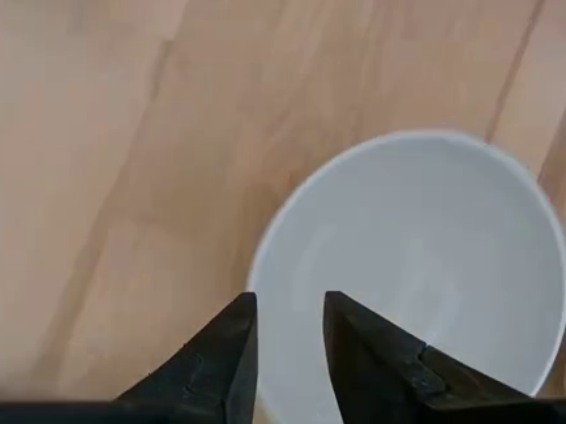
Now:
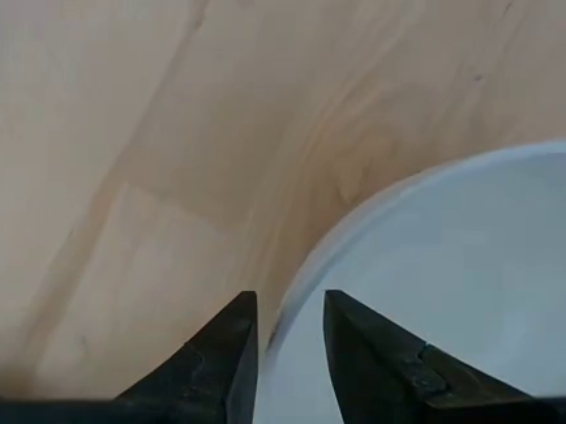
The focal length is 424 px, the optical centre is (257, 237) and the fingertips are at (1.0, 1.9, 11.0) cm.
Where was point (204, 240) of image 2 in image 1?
[178, 253]
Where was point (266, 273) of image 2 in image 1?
[229, 272]
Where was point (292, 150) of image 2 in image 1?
[235, 174]
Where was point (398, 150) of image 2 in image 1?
[309, 160]
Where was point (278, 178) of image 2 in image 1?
[228, 196]
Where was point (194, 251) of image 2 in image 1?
[173, 262]
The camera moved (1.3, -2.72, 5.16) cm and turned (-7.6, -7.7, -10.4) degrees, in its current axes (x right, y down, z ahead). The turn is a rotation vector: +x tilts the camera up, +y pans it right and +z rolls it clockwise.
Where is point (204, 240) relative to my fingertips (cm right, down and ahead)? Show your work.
Match in image 1: (178, 253)
Lens distortion: small
Corrected for the turn = (178, 253) rotated by (7.6, 7.7, 10.4) degrees = (239, 188)
Parallax in y = 188 - 240 = -52 px
Pixels from centre = 188 - 237 = -49 px
Depth = (focal length * move down - pixels from centre * move ahead) / parallax = (424 * (-2.72) - (-49) * 5.16) / (-52) = (-1153.28 - (-252.84)) / (-52) = -900.44 / (-52) = 17.3 cm
Right of the camera = (x - centre x) * depth / focal length = (204 - 257) * 17.3 / 424 = -2.2 cm
Down from the camera = (y - centre y) * depth / focal length = (240 - 237) * 17.3 / 424 = 0.1 cm
From the fingertips = (right, down, depth) - fingertips = (-2.2, 0.1, 17.3) - (1.0, 1.9, 11.0) = (-3.2, -1.8, 6.3) cm
If I closed now, would that point be between the fingertips? no
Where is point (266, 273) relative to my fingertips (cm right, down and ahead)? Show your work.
Match in image 1: (229, 272)
Lens distortion: small
Corrected for the turn = (229, 272) rotated by (7.6, 7.7, 10.4) degrees = (285, 215)
Parallax in y = 215 - 273 = -58 px
Pixels from centre = 215 - 237 = -22 px
Depth = (focal length * move down - pixels from centre * move ahead) / parallax = (424 * (-2.72) - (-22) * 5.16) / (-58) = (-1153.28 - (-113.52)) / (-58) = -1039.76 / (-58) = 17.9 cm
Right of the camera = (x - centre x) * depth / focal length = (266 - 257) * 17.9 / 424 = 0.4 cm
Down from the camera = (y - centre y) * depth / focal length = (273 - 237) * 17.9 / 424 = 1.5 cm
From the fingertips = (right, down, depth) - fingertips = (0.4, 1.5, 17.9) - (1.0, 1.9, 11.0) = (-0.6, -0.4, 6.9) cm
If I closed now, would that point be between the fingertips? no
